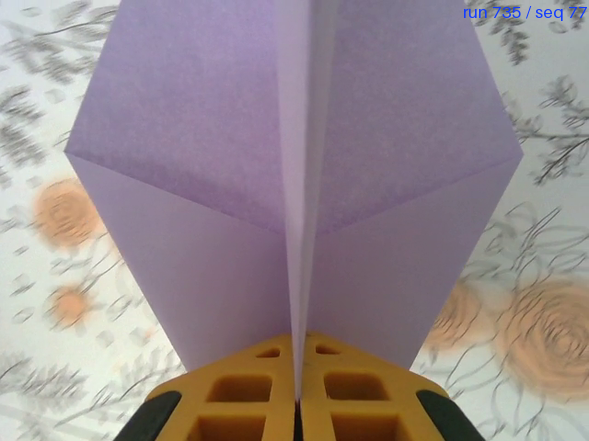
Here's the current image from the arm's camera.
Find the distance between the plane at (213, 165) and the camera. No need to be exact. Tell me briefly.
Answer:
Roughly 80 millimetres from the viewpoint.
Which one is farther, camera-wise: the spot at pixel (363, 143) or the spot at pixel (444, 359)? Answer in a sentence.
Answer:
The spot at pixel (444, 359) lies farther out.
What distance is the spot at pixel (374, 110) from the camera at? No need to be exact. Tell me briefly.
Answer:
Somewhere near 80 millimetres.
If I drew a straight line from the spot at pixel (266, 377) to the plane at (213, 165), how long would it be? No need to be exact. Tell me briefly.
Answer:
About 45 millimetres.
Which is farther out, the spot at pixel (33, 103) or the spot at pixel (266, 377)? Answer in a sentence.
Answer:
The spot at pixel (33, 103) is the more distant one.
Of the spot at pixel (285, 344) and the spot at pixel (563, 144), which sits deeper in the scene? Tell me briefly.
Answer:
The spot at pixel (563, 144), by depth.
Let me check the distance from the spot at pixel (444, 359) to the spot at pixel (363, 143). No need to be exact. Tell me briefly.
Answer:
Estimated: 86 millimetres.
